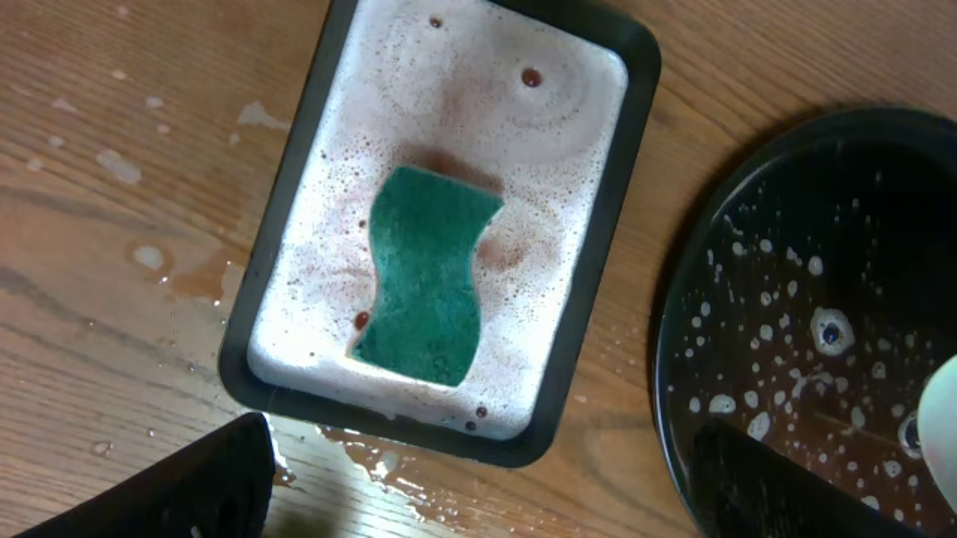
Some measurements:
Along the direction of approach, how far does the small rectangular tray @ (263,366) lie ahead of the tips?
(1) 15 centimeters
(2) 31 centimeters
(1)
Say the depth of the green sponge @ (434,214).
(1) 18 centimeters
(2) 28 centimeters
(2)
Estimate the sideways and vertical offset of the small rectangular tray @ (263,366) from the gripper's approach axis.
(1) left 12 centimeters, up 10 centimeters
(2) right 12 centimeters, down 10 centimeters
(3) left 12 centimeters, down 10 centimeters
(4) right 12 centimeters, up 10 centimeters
(3)
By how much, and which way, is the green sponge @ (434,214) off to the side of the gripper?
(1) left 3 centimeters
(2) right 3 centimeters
(1)
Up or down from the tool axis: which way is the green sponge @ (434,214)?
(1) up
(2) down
(2)
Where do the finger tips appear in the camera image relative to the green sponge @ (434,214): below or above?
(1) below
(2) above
(1)
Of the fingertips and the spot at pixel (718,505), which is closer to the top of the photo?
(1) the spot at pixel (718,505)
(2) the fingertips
(2)
